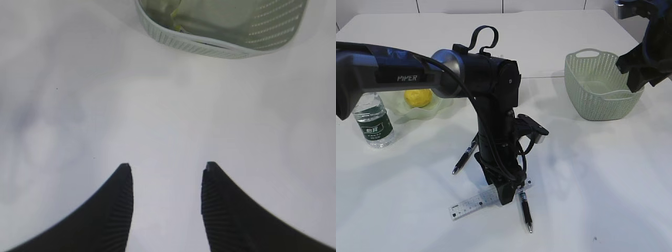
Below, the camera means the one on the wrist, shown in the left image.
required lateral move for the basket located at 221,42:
Right.
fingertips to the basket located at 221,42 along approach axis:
4.8 inches.
